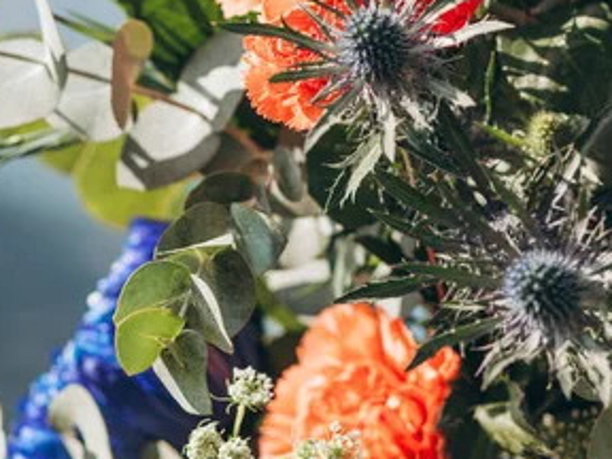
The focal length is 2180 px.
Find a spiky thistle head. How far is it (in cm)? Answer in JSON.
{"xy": [362, 54], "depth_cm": 51.9}
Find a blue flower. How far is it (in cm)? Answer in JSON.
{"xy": [111, 394], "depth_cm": 67.6}
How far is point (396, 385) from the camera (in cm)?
62.5
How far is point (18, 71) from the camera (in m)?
0.631
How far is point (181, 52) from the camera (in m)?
0.658
